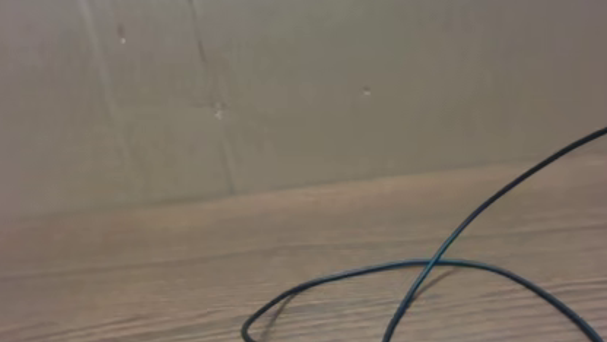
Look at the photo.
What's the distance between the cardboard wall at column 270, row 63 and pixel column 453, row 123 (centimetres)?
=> 23.9 centimetres
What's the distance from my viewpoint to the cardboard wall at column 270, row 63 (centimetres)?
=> 59.4 centimetres
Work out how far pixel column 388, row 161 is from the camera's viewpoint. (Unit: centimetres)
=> 62.3 centimetres
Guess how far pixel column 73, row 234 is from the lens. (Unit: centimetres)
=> 61.4 centimetres
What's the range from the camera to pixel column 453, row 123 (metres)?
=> 0.599 metres
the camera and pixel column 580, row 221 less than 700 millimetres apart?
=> yes
